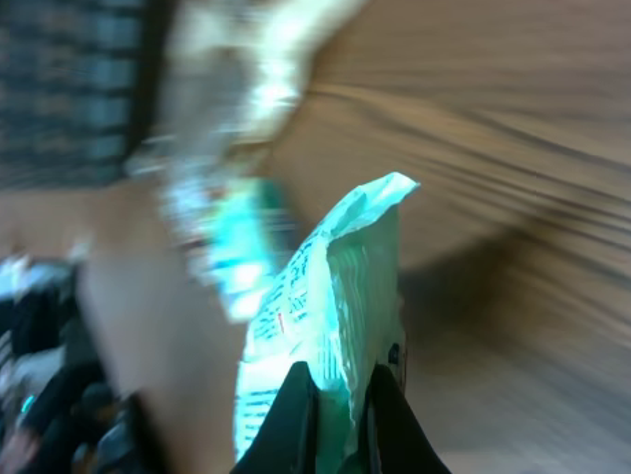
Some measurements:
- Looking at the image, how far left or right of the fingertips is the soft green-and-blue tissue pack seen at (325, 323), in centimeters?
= left by 0.6
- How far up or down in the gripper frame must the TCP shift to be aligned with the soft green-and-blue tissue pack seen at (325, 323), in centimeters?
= up by 1.8
